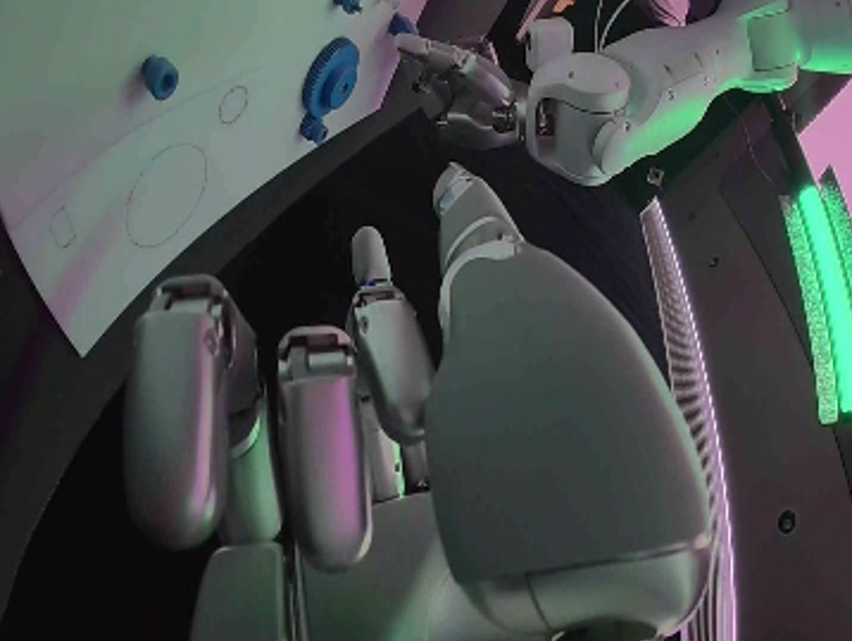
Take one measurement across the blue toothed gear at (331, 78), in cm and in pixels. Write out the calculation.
Real size: about 5.7 cm
Endpoints: (314, 114), (350, 42)
Size in the image = sqrt((350 - 314)^2 + (114 - 42)^2) = 80 px
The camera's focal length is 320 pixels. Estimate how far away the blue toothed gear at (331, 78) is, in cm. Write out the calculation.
Distance = focal length * real size / size in the image = 320 * 5.7 / 80 = 22.8 cm
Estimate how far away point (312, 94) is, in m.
0.220
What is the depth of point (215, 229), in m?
0.231
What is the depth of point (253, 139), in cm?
20.2
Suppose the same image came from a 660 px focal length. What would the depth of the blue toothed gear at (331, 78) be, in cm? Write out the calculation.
Distance = focal length * real size / size in the image = 660 * 5.7 / 80 = 47.0 cm
